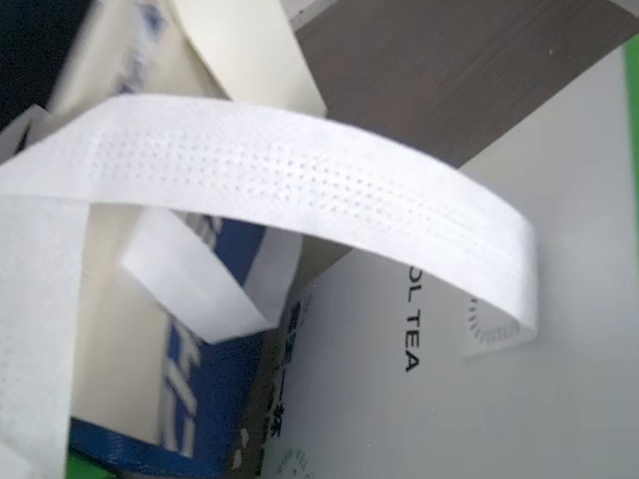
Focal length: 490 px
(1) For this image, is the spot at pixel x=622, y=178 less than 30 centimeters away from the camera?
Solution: Yes.
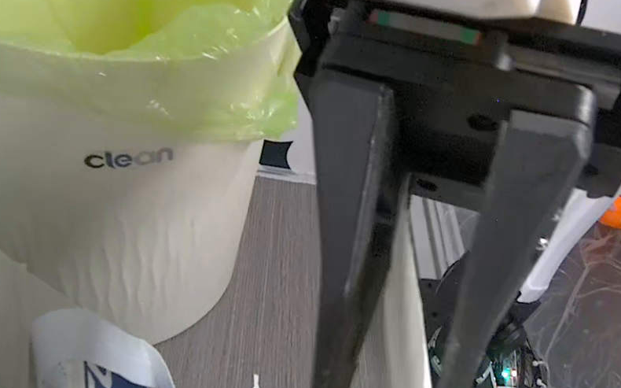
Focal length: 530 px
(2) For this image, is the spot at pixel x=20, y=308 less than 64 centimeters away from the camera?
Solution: Yes.
